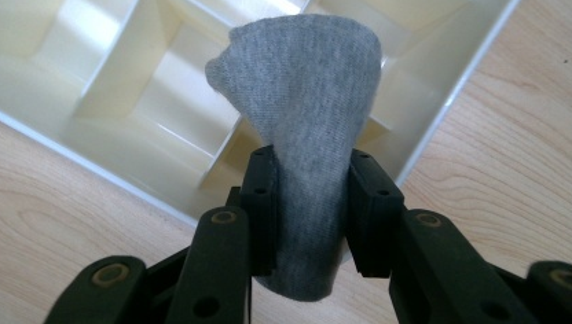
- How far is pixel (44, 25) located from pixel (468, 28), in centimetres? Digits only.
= 20.2
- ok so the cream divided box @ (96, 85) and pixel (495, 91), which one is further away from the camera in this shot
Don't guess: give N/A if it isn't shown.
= pixel (495, 91)
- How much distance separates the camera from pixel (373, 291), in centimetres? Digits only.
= 18.8
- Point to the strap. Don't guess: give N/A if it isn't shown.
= N/A
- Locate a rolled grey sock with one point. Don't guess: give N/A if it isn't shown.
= (310, 114)
